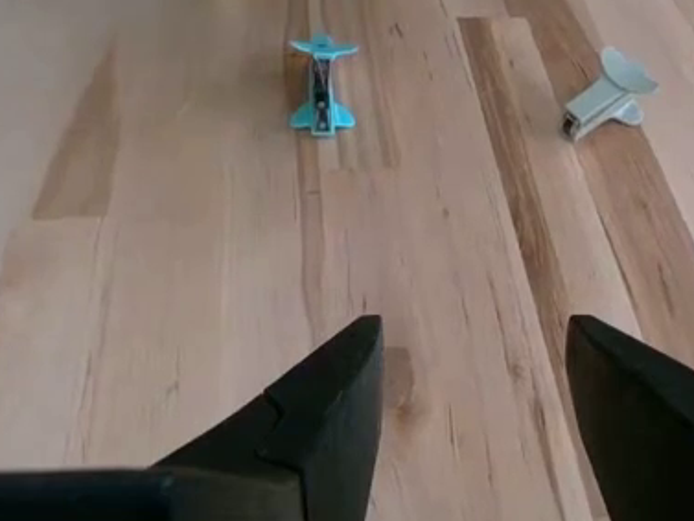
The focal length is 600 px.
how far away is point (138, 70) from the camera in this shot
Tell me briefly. 326 mm from the camera.
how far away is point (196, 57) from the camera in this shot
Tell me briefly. 332 mm from the camera.
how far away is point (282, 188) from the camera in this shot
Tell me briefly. 286 mm from the camera.
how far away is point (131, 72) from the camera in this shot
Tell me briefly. 326 mm from the camera.
